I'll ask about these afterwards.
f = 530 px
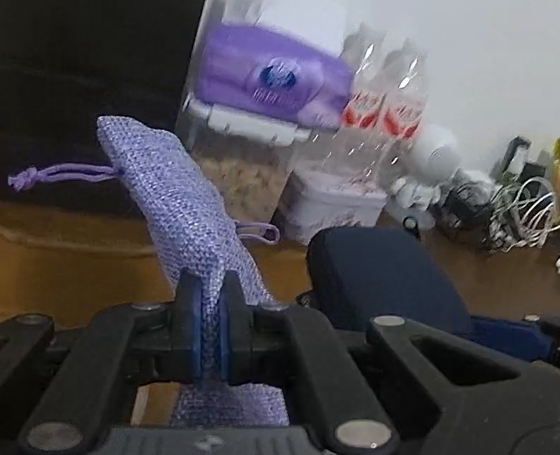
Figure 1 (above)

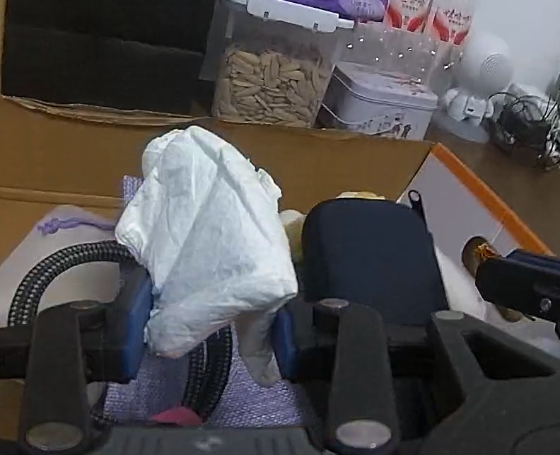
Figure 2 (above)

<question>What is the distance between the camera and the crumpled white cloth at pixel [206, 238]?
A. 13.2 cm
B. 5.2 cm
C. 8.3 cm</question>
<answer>A.</answer>
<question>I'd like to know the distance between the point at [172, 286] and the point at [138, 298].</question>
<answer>1.4 cm</answer>
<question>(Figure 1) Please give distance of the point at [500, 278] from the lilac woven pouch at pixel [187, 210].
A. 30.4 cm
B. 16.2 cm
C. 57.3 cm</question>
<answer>C.</answer>
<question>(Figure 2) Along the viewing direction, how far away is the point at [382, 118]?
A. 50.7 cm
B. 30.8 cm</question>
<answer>A.</answer>
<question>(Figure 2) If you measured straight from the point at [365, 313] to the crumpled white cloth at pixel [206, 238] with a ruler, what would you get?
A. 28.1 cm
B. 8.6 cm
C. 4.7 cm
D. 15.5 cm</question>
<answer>C.</answer>
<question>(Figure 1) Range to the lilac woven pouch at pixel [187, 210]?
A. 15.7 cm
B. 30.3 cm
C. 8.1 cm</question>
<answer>A.</answer>
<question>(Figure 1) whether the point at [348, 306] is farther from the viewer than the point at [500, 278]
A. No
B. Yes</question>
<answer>A.</answer>
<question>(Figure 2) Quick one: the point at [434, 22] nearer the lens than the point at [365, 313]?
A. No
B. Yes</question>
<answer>A.</answer>
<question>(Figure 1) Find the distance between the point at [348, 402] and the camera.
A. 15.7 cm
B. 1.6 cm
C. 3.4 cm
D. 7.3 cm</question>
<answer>D.</answer>
